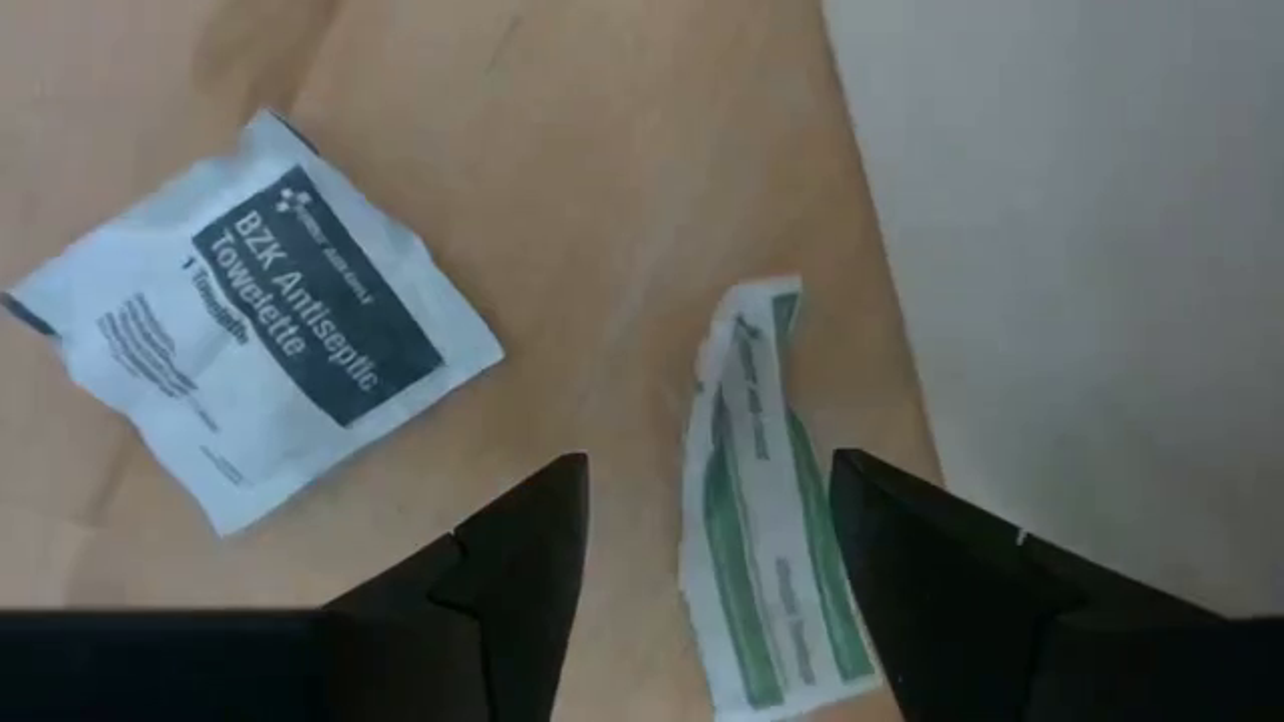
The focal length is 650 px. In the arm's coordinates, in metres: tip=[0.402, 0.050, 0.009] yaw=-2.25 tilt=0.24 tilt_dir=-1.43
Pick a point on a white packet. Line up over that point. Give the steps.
White packet: at (251, 311)
Spot straight below the gripper: (695, 459)
Gap right in the picture ≈ -0.070 m
Gap up in the picture ≈ 0.028 m
Picture right, in the arm's axes = (cos(yaw), sin(yaw)) = (cos(-2.25), sin(-2.25)) = (-0.628, -0.778)
Picture up, in the arm's axes = (-sin(yaw), cos(yaw)) = (0.778, -0.628)
Move = gap right * picture right + gap up * picture up = -0.070 * (-0.628, -0.778) + 0.028 * (0.778, -0.628) = (0.066, 0.037) m
New position = tip + move = (0.402, 0.050) + (0.066, 0.037) = (0.468, 0.087) m
Length of the move = sqrt(0.066^2 + 0.037^2) = 0.076 m
Lined up already (within 0.02 m)? 0.076 >= 0.02, so no
